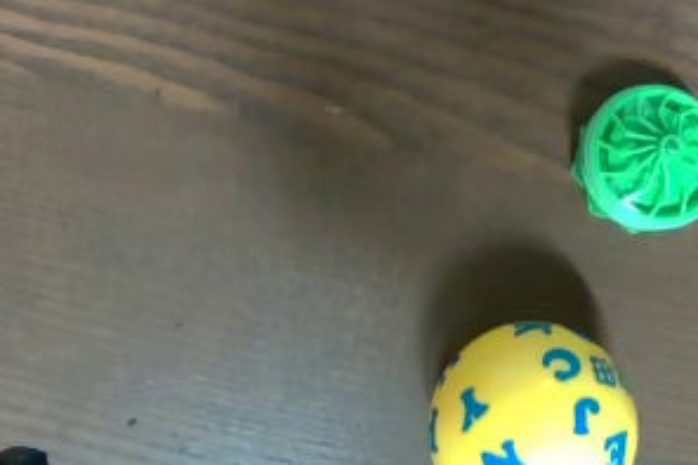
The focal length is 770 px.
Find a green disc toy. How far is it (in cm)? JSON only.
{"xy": [649, 164], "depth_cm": 26.4}
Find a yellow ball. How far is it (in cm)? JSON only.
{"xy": [534, 409], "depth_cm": 21.9}
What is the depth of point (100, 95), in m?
0.285
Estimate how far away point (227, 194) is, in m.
0.284
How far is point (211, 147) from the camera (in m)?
0.285
